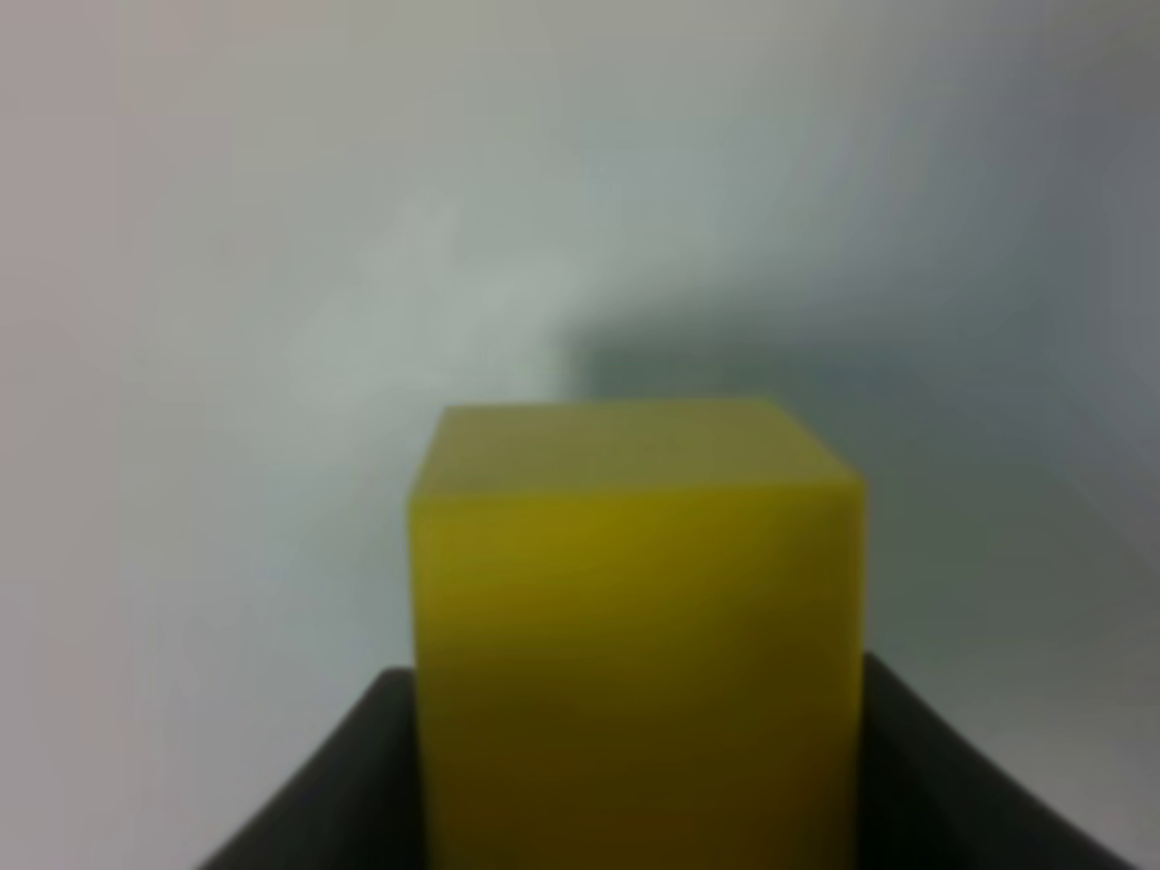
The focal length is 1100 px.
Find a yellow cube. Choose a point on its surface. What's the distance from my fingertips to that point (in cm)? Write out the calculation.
Where the fingertips would meet: pixel (606, 711), depth ≈ 12.0 cm
Yellow cube: pixel (638, 589), depth ≈ 10.3 cm
Forward = object depth − fingertip depth = 10.3 − 12.0 = -1.7 cm
Right of the fingertips ≈ 0.3 cm
Down from the fingertips ≈ -1.6 cm
Straight-line distance = √(forward² + right² + down²) = √((-1.7)² + 0.3² + (-1.6)²) = 2.4 cm
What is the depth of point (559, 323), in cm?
18.3
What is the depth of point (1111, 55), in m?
0.17
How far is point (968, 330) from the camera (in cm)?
17.6
